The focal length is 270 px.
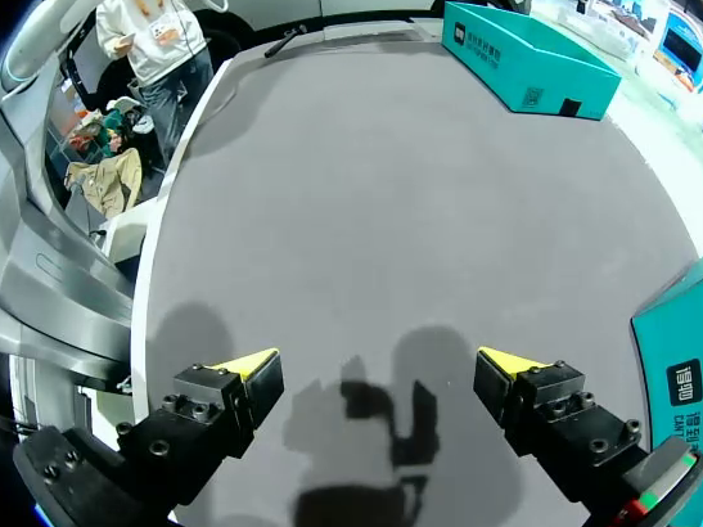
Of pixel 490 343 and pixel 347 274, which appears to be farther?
pixel 347 274

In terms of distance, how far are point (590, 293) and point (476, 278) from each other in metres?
0.155

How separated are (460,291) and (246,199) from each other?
0.290 meters

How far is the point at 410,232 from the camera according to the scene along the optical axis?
291 millimetres

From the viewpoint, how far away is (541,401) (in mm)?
61

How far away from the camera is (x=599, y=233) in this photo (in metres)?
0.256

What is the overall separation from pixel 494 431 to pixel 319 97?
0.561 m

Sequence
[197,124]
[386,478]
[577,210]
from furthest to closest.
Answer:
[197,124] > [577,210] > [386,478]

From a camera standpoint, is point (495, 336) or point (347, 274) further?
point (347, 274)

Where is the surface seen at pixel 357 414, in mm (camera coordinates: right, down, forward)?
(3, 136, 219)

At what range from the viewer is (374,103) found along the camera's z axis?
1.340ft

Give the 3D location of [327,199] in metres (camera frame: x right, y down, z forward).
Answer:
(-0.030, -0.077, 0.325)

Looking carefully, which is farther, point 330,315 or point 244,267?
point 244,267

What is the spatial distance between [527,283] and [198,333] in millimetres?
369

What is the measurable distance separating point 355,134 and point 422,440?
15.54 inches

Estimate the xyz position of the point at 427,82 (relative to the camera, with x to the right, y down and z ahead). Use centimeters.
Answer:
(13.9, -35.2, 43.2)

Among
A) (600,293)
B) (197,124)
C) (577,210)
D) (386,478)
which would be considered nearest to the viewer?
(386,478)

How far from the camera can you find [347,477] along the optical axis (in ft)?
0.631

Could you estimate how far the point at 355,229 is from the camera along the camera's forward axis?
302mm

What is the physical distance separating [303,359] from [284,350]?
22mm

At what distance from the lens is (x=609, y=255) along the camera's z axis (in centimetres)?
24.0

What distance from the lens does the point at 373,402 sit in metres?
0.222

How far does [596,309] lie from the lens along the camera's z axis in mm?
218
